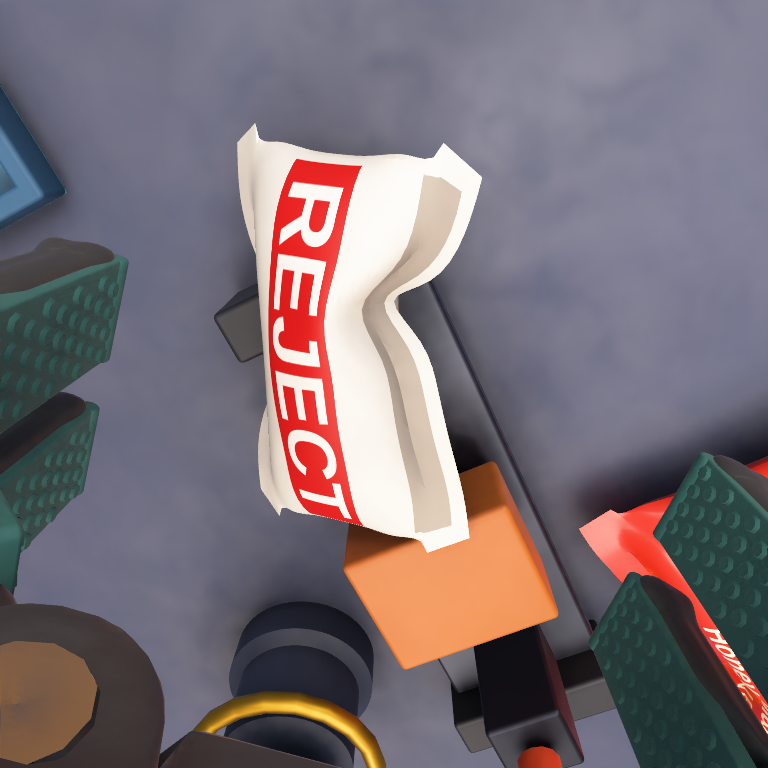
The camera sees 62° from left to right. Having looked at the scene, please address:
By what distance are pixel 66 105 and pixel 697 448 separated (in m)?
0.282

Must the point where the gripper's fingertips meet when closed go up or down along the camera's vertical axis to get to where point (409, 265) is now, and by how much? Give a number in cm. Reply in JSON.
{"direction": "up", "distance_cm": 5.1}

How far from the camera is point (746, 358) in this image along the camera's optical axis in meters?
0.257

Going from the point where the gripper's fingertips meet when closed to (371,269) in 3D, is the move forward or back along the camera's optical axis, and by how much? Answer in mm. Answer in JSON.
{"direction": "forward", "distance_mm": 43}

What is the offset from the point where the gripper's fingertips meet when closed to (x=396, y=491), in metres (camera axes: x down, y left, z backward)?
(0.016, -0.004, -0.069)

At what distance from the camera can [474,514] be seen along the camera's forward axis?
20.8cm

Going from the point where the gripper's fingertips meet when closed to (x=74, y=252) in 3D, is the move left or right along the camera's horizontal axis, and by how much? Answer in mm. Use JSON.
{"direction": "left", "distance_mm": 50}

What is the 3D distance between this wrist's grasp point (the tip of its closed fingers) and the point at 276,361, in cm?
7.0

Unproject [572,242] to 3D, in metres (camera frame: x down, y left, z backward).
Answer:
(-0.054, -0.071, -0.243)

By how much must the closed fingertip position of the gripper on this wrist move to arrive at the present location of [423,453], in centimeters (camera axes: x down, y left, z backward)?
(0.4, -1.2, -7.1)

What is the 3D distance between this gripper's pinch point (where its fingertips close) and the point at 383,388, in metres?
0.061

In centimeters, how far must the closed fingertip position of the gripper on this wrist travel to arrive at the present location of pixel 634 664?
6.1

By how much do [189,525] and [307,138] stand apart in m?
0.177

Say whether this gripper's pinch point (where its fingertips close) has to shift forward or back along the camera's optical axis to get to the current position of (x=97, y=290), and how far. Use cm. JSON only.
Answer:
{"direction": "back", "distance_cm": 2.3}

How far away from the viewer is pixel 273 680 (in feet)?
0.892

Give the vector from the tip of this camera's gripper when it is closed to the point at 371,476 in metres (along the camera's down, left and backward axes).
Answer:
(0.011, 0.004, -0.065)

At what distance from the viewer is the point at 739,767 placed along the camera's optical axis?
0.094 m

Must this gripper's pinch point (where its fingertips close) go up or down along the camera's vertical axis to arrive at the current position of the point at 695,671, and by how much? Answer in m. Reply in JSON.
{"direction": "down", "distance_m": 0.032}

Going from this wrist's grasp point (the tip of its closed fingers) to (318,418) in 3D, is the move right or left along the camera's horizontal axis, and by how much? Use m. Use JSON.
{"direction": "left", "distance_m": 0.019}
